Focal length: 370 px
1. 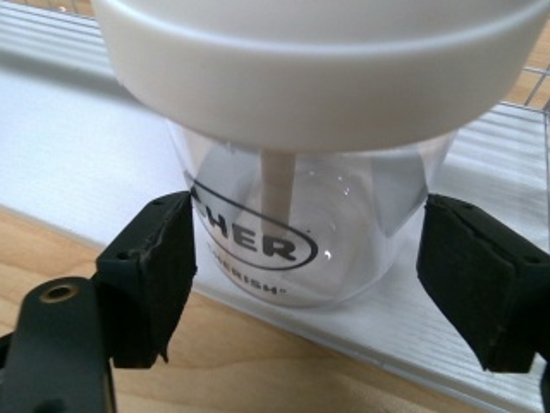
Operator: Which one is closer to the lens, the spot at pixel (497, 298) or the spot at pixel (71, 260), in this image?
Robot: spot at pixel (497, 298)
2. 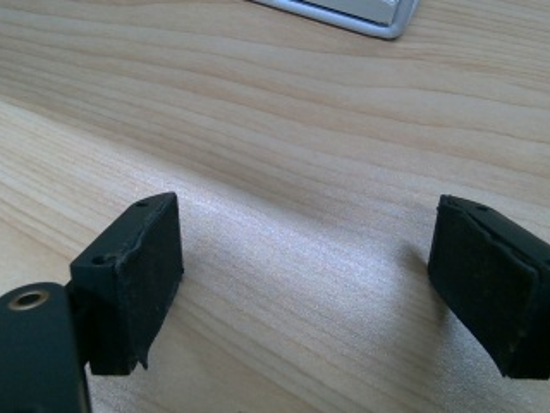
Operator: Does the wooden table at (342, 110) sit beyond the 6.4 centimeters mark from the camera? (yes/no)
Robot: yes
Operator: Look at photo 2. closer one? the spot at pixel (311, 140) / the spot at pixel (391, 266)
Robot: spot at pixel (391, 266)
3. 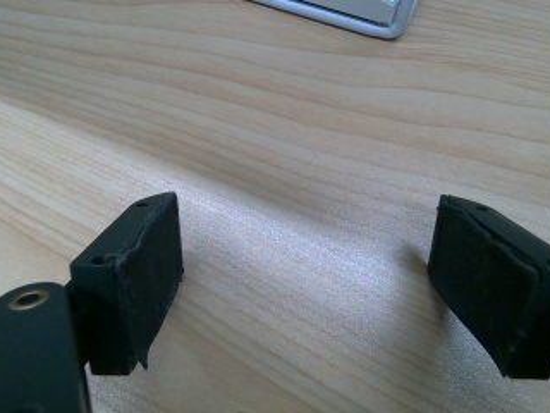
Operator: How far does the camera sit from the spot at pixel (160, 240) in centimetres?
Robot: 7.8
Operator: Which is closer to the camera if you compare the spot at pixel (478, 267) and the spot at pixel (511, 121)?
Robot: spot at pixel (478, 267)
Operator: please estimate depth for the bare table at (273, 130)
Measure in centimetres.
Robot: 12.9
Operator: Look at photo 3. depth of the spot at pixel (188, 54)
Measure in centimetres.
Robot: 14.6
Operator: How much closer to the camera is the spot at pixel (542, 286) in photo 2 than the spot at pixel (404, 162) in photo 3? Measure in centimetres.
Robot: 6.3
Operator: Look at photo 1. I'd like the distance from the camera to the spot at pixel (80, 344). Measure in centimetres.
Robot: 5.3
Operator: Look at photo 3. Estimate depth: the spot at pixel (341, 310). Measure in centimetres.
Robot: 10.0
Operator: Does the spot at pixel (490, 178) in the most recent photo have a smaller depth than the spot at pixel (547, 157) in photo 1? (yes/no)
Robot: yes
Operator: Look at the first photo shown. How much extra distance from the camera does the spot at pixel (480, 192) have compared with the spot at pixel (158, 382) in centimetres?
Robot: 2.9
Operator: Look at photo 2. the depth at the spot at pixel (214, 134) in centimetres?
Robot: 12.8
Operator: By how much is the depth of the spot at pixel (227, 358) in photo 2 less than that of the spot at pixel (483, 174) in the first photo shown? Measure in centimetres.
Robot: 7.3
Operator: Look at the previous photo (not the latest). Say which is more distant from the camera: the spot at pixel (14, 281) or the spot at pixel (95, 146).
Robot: spot at pixel (95, 146)
